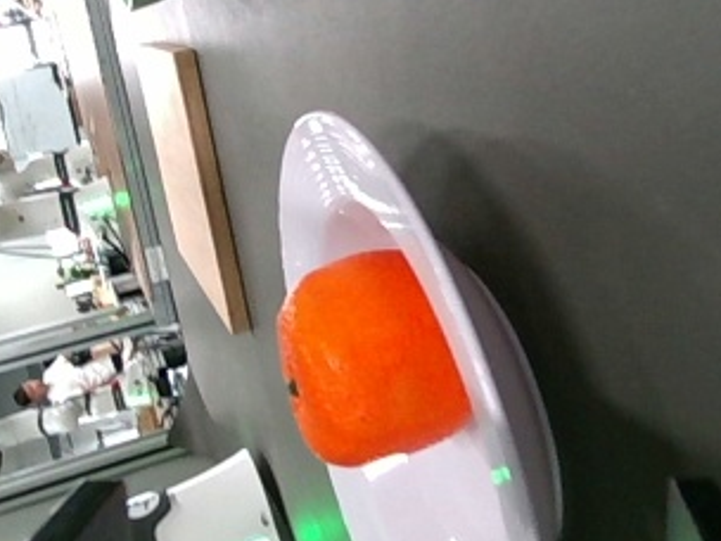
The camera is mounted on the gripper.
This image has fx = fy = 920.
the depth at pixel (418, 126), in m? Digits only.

0.304

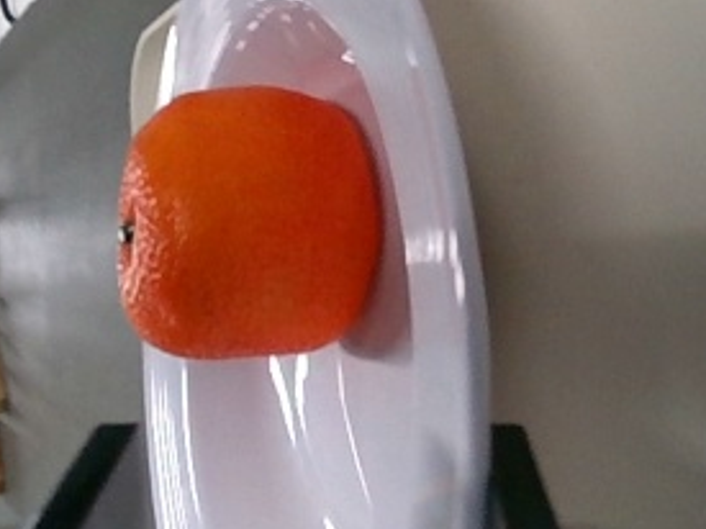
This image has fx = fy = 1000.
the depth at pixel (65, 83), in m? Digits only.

0.583

